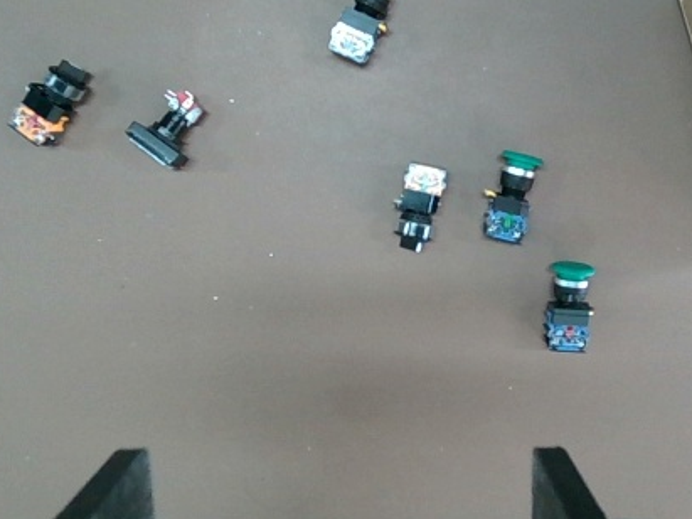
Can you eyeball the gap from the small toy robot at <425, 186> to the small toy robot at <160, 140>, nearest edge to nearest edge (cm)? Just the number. 19
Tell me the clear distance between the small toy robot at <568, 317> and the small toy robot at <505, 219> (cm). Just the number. 4
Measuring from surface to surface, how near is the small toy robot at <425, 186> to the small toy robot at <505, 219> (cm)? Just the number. 4
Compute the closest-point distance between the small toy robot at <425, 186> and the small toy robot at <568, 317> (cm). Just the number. 11
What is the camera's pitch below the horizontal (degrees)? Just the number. 80
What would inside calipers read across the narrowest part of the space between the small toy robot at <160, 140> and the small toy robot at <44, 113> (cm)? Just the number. 5
